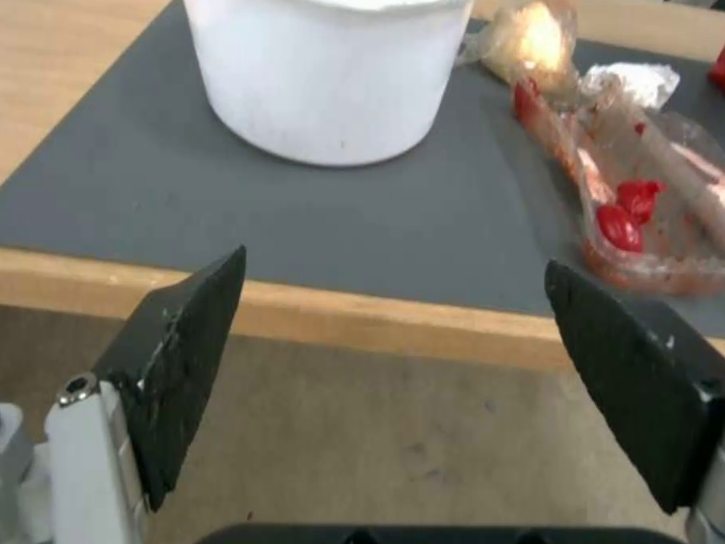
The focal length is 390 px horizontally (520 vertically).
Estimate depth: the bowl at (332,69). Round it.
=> About 0.22m.
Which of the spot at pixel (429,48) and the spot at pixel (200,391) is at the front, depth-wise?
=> The spot at pixel (200,391).
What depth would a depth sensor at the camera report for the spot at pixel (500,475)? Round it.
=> About 0.97m.
